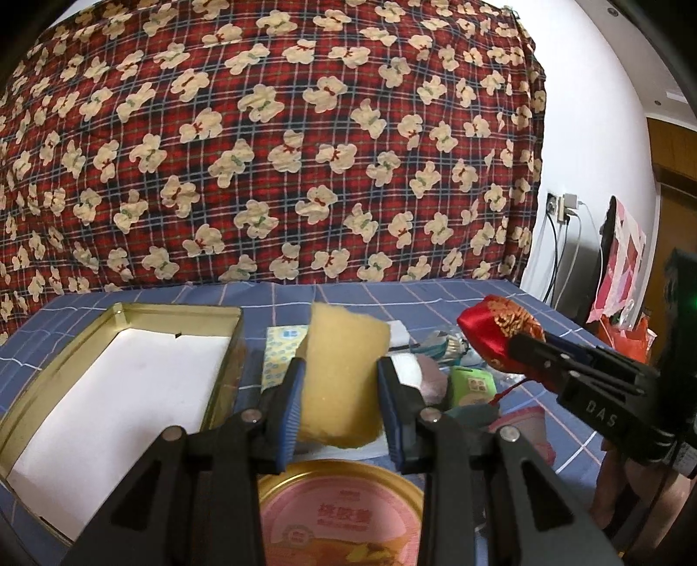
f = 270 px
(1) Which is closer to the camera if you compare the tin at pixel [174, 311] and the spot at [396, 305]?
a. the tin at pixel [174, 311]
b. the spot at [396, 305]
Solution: a
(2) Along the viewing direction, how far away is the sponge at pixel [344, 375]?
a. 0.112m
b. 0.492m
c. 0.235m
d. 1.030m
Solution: a
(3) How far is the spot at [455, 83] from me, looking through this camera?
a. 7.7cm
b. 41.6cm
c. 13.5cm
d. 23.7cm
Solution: b
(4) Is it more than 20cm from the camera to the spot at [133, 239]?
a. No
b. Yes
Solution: b
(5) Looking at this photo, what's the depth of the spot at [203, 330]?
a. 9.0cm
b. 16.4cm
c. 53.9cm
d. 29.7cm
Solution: d
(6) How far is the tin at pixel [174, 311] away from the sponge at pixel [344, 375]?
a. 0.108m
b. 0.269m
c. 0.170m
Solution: b
